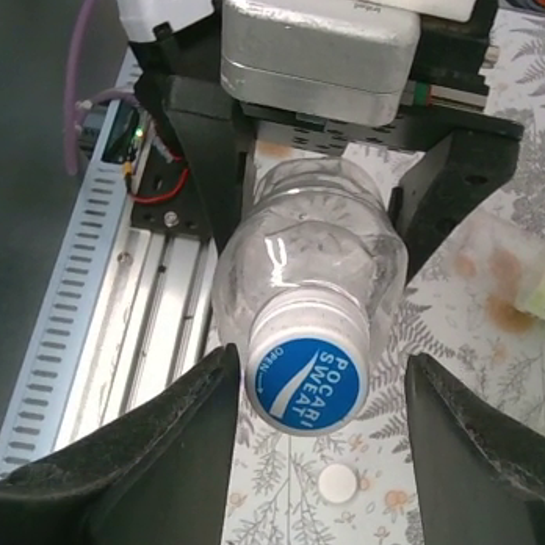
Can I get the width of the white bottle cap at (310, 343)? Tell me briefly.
1.1 in
